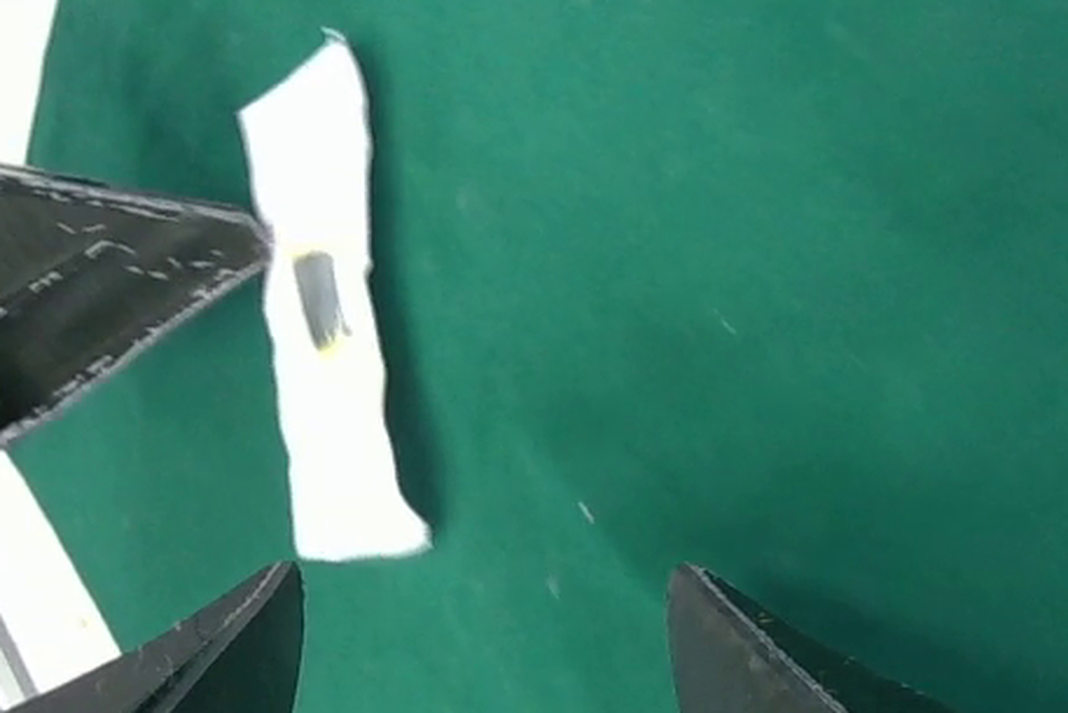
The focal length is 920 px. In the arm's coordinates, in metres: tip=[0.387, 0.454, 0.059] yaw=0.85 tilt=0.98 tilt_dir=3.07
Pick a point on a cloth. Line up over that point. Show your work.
Cloth: pixel (798, 230)
Going straight down, the gripper lands at: (614, 545)
Error right in the picture ≈ 0.035 m
Error up in the picture ≈ 0.055 m
Picture right, in the arm's axes = (cos(yaw), sin(yaw)) = (cos(0.85), sin(0.85)) = (0.660, 0.751)
Picture up, in the arm's axes = (-sin(yaw), cos(yaw)) = (-0.751, 0.660)
Move = error right × picture right + error up × picture up = 0.035 × (0.660, 0.751) + 0.055 × (-0.751, 0.660) = (-0.018, 0.063) m
Target = tip + move = (0.387, 0.454) + (-0.018, 0.063) = (0.369, 0.517) m
Distance to move = √((-0.018)² + 0.063²) = 0.066 m
Lined up to begin with (within 0.02 m)? 0.066 ≥ 0.02, so no
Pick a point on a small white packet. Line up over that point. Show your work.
Small white packet: pixel (304, 129)
Going straight down, the gripper lands at: (614, 545)
Error right in the picture ≈ -0.085 m
Error up in the picture ≈ 0.088 m
Picture right, in the arm's axes = (cos(yaw), sin(yaw)) = (cos(0.85), sin(0.85)) = (0.660, 0.751)
Picture up, in the arm's axes = (-sin(yaw), cos(yaw)) = (-0.751, 0.660)
Move = error right × picture right + error up × picture up = -0.085 × (0.660, 0.751) + 0.088 × (-0.751, 0.660) = (-0.122, -0.006) m
Target = tip + move = (0.387, 0.454) + (-0.122, -0.006) = (0.265, 0.448) m
Distance to move = √((-0.122)² + (-0.006)²) = 0.122 m
Lined up to begin with (within 0.02 m)? 0.122 ≥ 0.02, so no
